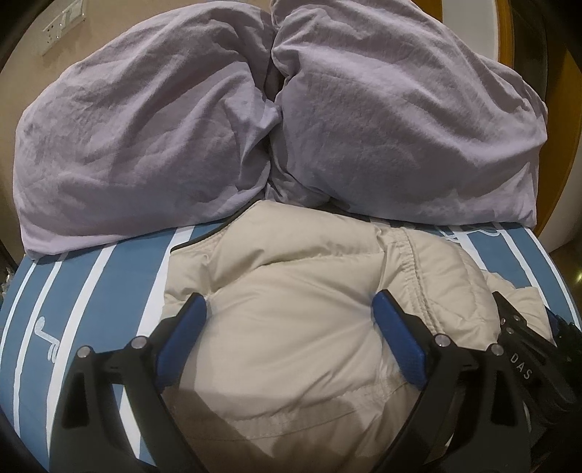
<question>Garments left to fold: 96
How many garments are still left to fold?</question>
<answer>There are 96 garments left to fold.</answer>
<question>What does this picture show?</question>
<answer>A black gripper with blue fingertips is at a bunched-up beige fabric item on a striped surface, with grey pillows behind it.</answer>
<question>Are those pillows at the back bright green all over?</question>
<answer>No, the pillows at the back are plain grey.</answer>
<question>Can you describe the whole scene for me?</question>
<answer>Two grey pillows lean side by side at the back of a blue and white striped surface that looks like a bed. In front of them is a puffy, crumpled beige fabric item, with black gripper arms with blue tips reaching in from the bottom. A pale wall and some brown vertical shapes are visible behind.</answer>
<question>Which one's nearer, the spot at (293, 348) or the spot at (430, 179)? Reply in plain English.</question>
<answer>Should be the spot at (293, 348).</answer>
